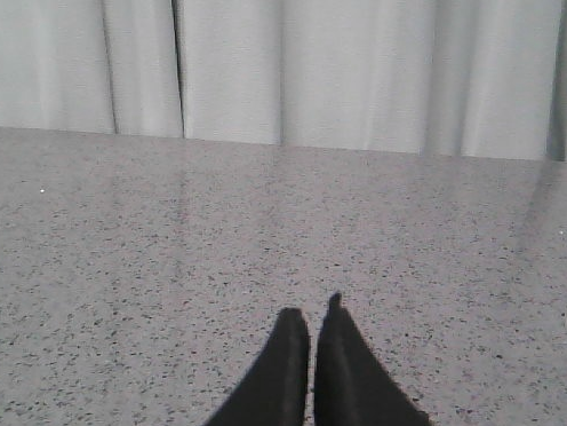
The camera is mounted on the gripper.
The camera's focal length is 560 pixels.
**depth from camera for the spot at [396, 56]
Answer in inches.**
In camera coordinates, the spot at [396, 56] has a depth of 22.1 in.

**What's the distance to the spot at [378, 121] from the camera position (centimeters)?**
The distance between the lens and the spot at [378, 121] is 59.4 cm.

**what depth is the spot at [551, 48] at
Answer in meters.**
From the viewpoint of this photo, the spot at [551, 48] is 0.577 m away.

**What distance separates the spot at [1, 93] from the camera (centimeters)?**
From the lens, the spot at [1, 93] is about 63.9 cm away.

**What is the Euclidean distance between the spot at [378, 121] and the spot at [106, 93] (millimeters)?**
The segment joining the spot at [378, 121] and the spot at [106, 93] has a length of 296 mm.

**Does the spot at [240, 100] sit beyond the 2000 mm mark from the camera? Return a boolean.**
False

